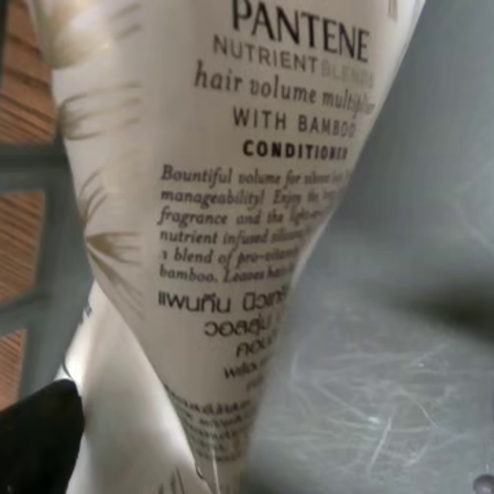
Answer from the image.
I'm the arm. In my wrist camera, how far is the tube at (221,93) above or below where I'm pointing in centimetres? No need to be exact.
7 centimetres up
